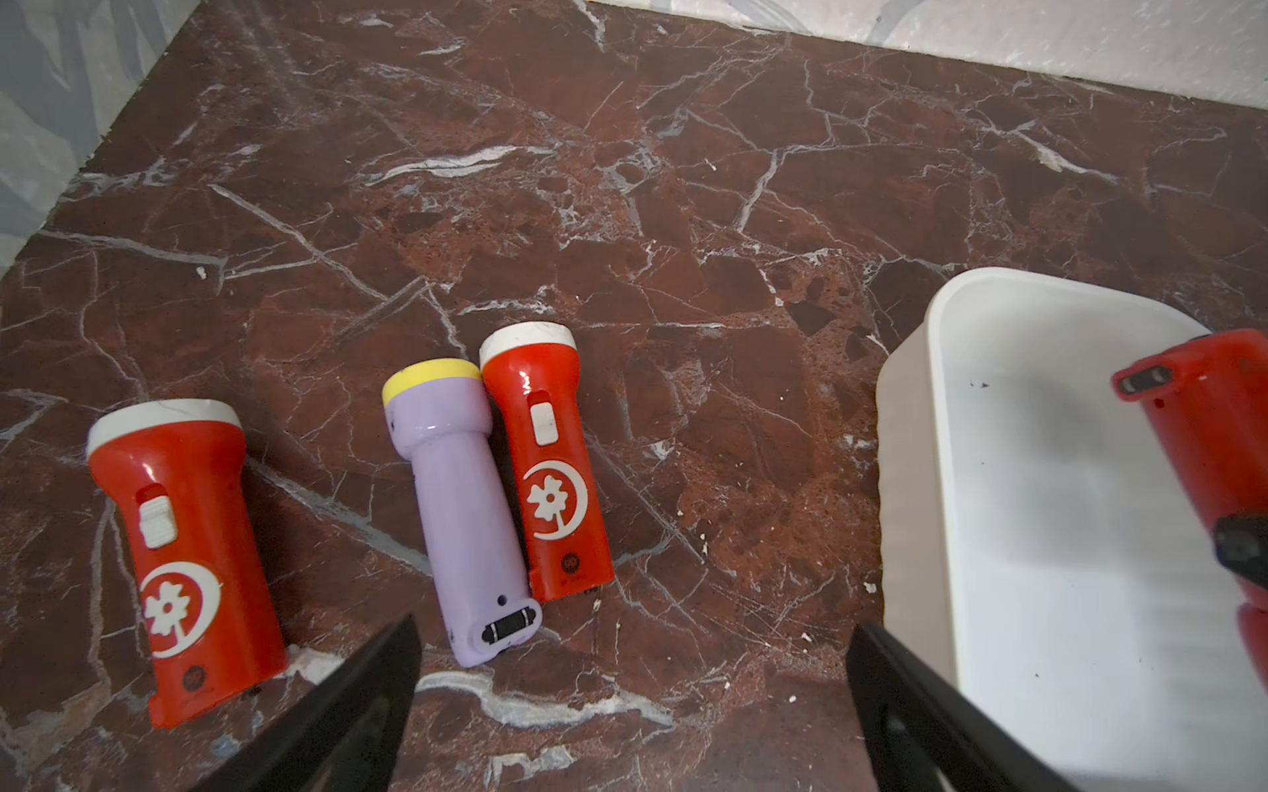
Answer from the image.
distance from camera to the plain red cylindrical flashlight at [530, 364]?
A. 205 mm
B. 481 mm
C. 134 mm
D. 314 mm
A. 205 mm
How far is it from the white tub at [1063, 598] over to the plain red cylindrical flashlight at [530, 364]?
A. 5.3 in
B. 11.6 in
B. 11.6 in
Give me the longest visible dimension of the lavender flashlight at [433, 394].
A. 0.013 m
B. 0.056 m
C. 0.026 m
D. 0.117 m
D. 0.117 m
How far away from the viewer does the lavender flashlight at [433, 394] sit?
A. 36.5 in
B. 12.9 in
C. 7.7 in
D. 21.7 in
C. 7.7 in
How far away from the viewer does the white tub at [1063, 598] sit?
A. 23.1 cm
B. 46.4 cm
A. 23.1 cm
